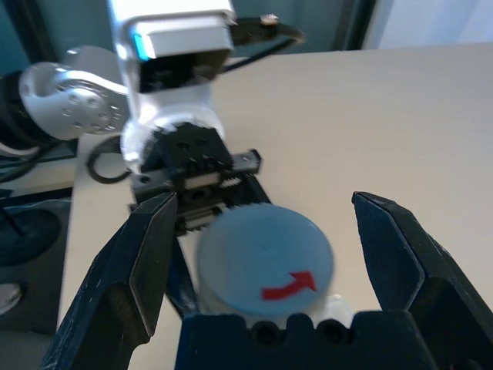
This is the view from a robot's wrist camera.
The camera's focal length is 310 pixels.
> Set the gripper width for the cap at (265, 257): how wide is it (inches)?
2.0 inches
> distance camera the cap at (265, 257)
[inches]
4.4 inches
